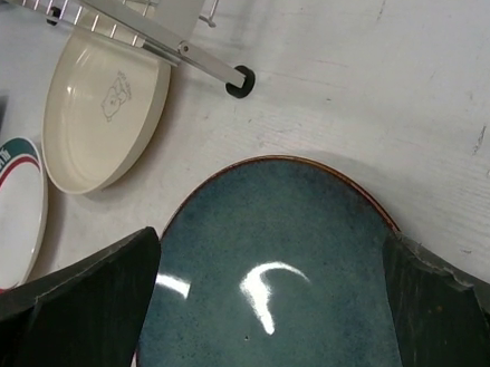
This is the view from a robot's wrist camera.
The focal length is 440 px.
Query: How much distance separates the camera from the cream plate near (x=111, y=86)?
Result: 43.4 centimeters
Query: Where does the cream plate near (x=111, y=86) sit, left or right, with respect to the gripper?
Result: Left
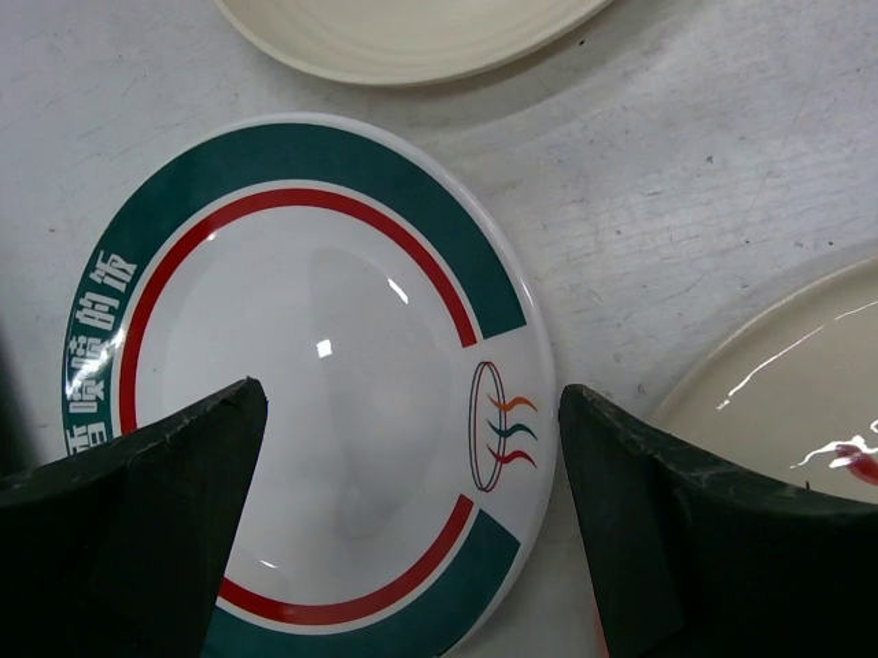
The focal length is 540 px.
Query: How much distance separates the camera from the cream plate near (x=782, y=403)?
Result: 14.8 centimeters
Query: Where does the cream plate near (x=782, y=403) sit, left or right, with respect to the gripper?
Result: Right
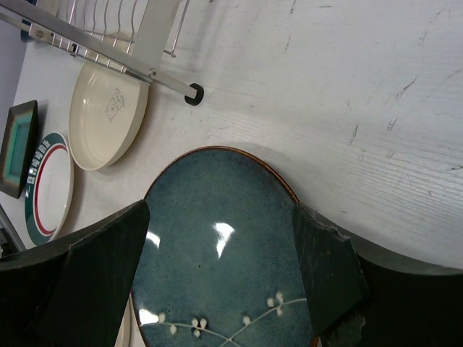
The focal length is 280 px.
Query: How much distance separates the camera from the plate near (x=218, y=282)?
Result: 25.2 centimeters
